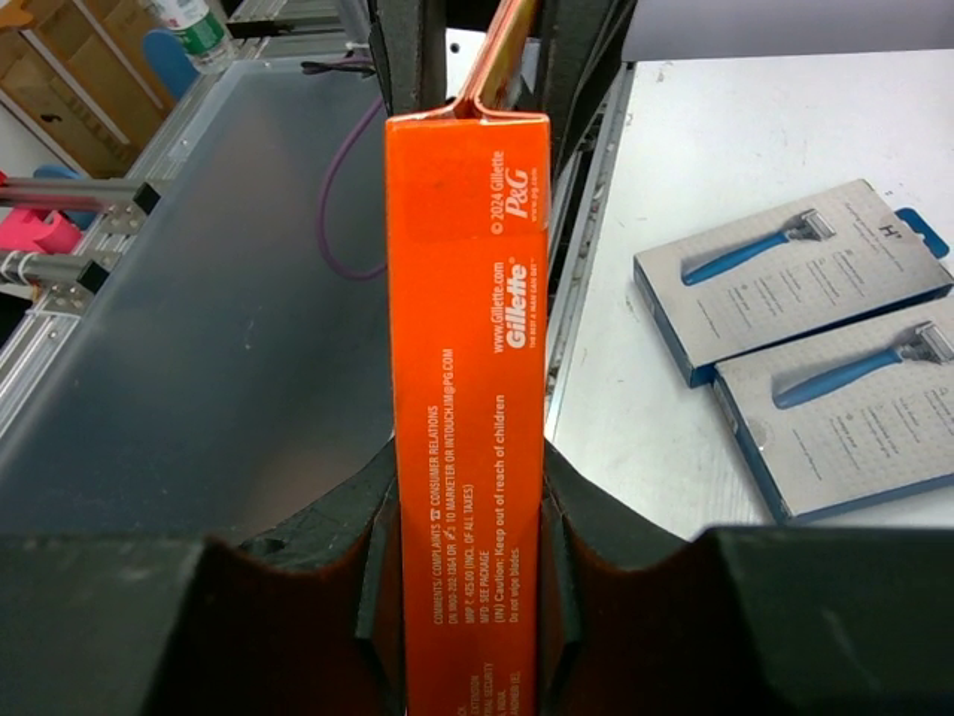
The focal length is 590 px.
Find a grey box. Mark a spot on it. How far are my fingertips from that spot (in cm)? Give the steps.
Where the fingertips would meet: pixel (462, 430), depth ~ 14.9 cm
Grey box: pixel (832, 443), depth ~ 36.3 cm
Forward = object depth - fingertip depth = 36.3 - 14.9 = 21.4 cm
Right of the fingertips ~ 22.7 cm
Down from the fingertips ~ 3.6 cm
Distance = sqrt(forward**2 + right**2 + down**2) = sqrt(21.4**2 + 22.7**2 + 3.6**2) = 31.4 cm
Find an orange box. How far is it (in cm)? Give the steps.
Location: (468, 164)
Edge pixels: (392, 358), (543, 358)
Span in the image = 543 - 392 = 151 px
Actual span ~ 2.3 cm
Distance = focal length * actual span / span in the image = 590 * 2.3 / 151 = 9.0 cm
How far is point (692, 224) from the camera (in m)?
0.514
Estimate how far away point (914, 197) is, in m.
0.475
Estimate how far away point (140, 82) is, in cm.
158.7
